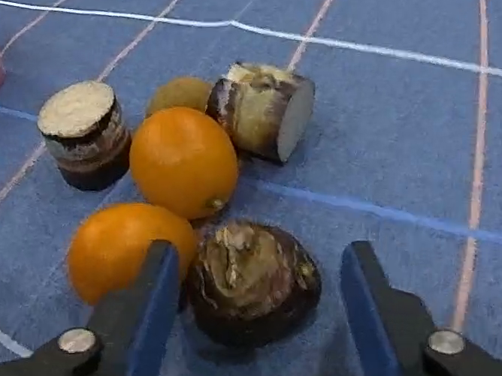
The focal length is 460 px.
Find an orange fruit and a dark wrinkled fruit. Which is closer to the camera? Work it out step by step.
Orange fruit: at (182, 157), depth ≈ 14.4 cm
Dark wrinkled fruit: at (253, 282), depth ≈ 10.7 cm
Compare the depths: 10.7 < 14.4
Closer: dark wrinkled fruit
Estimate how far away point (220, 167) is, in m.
0.146
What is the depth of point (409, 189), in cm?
15.9
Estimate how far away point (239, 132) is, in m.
0.160
